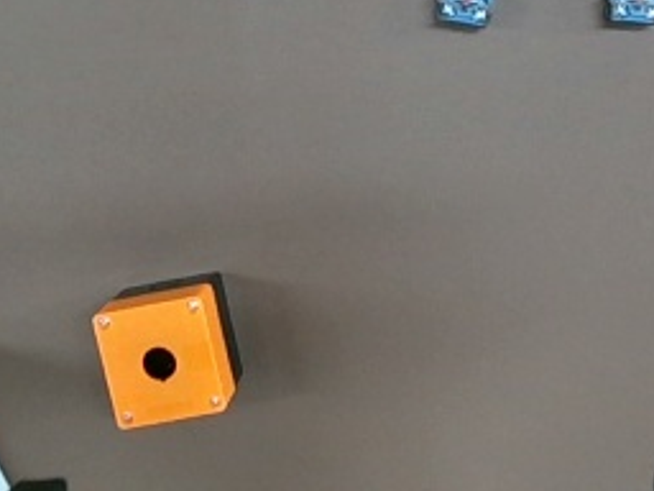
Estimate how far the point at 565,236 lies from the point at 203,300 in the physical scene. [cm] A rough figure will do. Close to 25 centimetres.
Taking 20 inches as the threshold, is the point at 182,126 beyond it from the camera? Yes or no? yes
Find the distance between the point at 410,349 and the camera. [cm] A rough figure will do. Around 70 centimetres.
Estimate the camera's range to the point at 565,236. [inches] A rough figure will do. Estimated at 26 inches.
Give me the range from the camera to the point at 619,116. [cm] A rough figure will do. Roughly 65 centimetres.
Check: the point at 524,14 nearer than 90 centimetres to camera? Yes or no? yes
